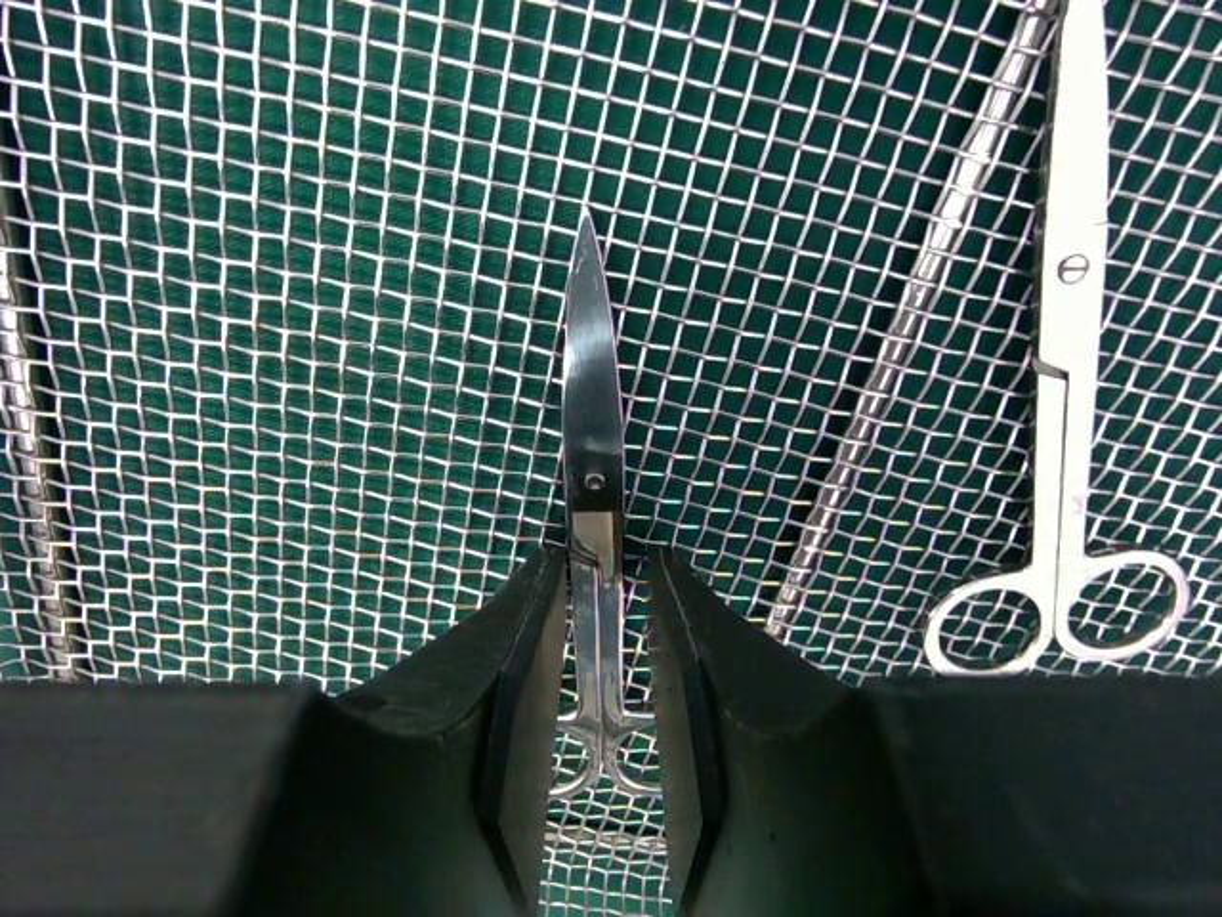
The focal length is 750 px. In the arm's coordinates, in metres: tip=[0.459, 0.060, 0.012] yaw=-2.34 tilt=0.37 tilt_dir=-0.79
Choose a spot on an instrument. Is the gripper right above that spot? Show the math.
Instrument: pixel (1058, 572)
Going straight down, the gripper lands at: (592, 550)
Error right in the image ≈ 0.093 m
Error up in the image ≈ -0.003 m
Image right, in the arm's axes = (cos(yaw), sin(yaw)) = (cos(-2.34), sin(-2.34)) = (-0.696, -0.718)
Image up, in the arm's axes = (-sin(yaw), cos(yaw)) = (0.718, -0.696)
Move = error right × image right + error up × image up = 0.093 × (-0.696, -0.718) + (-0.003) × (0.718, -0.696) = (-0.067, -0.065) m
Goal = tip + move = (0.459, 0.060) + (-0.067, -0.065) = (0.392, -0.005) m
Distance to move = √((-0.067)² + (-0.065)²) = 0.093 m
Lined up (within 0.02 m)? 0.093 ≥ 0.02, so no
